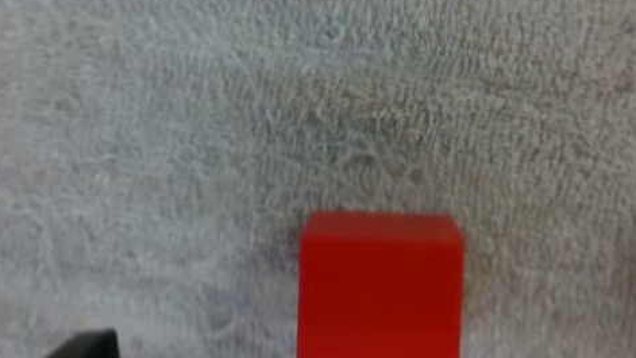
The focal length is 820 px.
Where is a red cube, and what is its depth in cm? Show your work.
Location: (380, 305)
Opposite edges: (299, 303), (462, 309)
Size in the image = √((462 − 299)² + (309 − 303)²) = 163 px
Physical size ≈ 3.9 cm
Depth = focal length × physical size ÷ size in the image = 820 × 3.9 ÷ 163 = 19.6 cm
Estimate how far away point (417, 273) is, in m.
0.20
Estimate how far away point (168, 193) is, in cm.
23.1
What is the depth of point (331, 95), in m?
0.23
